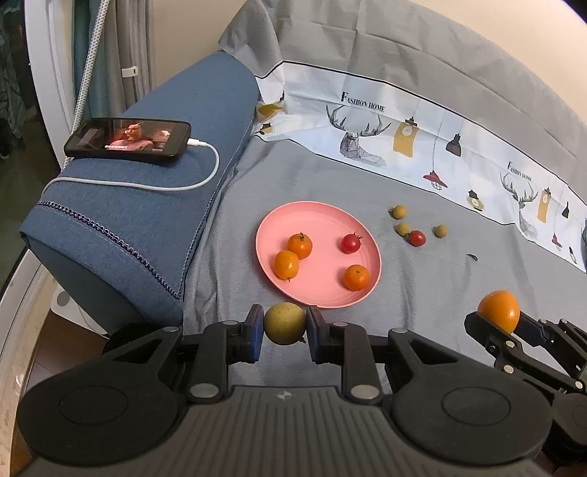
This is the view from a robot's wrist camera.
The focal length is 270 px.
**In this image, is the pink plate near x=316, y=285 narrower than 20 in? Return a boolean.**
True

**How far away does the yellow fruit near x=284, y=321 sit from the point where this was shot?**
12.6 cm

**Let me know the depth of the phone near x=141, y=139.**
27.2 cm

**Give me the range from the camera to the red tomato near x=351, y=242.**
43.0 cm

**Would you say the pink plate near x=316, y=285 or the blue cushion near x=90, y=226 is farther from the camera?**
The pink plate

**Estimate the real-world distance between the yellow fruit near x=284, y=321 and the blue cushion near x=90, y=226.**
20.5 cm

